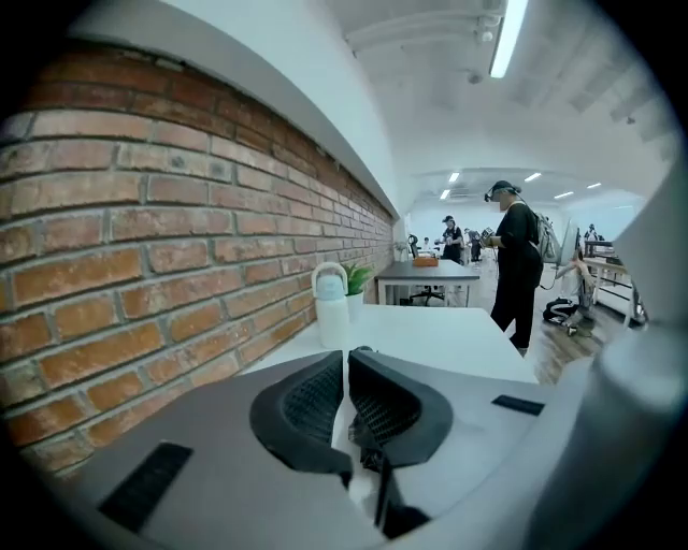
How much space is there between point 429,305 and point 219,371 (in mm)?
2781

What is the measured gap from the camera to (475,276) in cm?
101.3

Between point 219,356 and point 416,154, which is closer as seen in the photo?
point 219,356

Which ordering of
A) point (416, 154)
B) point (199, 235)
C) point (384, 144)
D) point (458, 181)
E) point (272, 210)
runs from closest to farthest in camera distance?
point (199, 235)
point (272, 210)
point (384, 144)
point (416, 154)
point (458, 181)

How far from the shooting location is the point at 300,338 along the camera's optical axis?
476mm

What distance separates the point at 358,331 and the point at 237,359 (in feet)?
1.137

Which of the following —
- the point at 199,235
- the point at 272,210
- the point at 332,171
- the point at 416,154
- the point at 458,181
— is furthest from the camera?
the point at 458,181

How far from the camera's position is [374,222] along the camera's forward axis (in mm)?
1452

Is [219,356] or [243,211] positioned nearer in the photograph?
[219,356]

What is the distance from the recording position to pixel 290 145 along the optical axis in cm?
46.4

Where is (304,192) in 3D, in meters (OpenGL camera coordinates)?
(-0.147, 0.295, -0.550)

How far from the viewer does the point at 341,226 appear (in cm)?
81.9

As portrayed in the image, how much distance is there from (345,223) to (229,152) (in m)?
0.646

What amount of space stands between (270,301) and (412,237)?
8.721ft

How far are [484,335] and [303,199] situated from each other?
71.8 centimetres

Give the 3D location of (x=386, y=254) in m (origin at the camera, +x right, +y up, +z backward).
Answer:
(0.497, 0.230, -1.904)

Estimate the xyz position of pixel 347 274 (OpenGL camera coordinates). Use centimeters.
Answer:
(1.0, -0.5, -57.8)

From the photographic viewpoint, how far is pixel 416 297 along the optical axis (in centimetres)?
278.6

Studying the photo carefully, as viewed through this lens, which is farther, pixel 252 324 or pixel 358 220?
pixel 358 220

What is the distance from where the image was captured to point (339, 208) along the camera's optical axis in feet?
2.633

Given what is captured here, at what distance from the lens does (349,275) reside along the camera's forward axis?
1.900ft

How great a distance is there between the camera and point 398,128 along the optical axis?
217.6 centimetres

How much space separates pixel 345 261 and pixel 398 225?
1952 mm
